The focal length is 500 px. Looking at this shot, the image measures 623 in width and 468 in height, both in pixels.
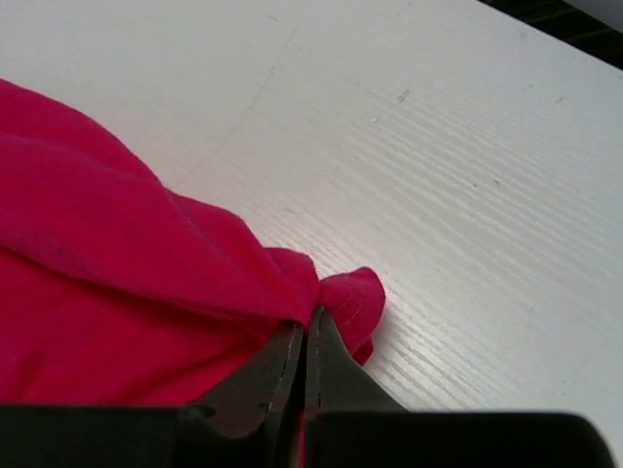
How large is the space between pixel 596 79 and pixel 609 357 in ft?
0.433

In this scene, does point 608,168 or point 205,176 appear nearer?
point 608,168

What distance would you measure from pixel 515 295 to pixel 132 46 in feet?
0.802

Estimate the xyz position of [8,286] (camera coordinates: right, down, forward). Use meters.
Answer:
(-0.147, 0.026, 0.243)

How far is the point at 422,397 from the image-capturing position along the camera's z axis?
19.8cm

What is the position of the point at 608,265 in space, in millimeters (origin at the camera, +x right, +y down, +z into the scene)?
(126, 13, 204)

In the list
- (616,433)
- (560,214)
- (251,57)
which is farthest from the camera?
(251,57)

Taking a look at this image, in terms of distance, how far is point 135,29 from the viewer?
29.6 centimetres

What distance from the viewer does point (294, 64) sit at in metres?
0.268

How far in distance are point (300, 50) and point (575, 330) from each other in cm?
19.2

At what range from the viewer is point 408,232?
8.82 inches

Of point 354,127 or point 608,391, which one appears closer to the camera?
point 608,391

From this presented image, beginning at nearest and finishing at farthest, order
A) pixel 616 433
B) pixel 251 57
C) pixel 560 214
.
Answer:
pixel 616 433 < pixel 560 214 < pixel 251 57

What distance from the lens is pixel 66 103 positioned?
28.5cm

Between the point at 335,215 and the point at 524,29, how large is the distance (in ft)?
0.446

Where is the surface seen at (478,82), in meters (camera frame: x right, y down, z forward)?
(0.082, -0.074, 0.246)

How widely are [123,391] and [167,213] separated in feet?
0.263

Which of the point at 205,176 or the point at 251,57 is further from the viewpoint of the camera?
the point at 251,57

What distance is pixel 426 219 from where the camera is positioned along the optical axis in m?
0.225

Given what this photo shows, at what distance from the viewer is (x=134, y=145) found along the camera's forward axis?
267 millimetres

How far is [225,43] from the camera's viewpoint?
0.281 meters

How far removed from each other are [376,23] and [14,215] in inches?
7.96

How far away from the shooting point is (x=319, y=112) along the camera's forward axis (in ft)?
0.835
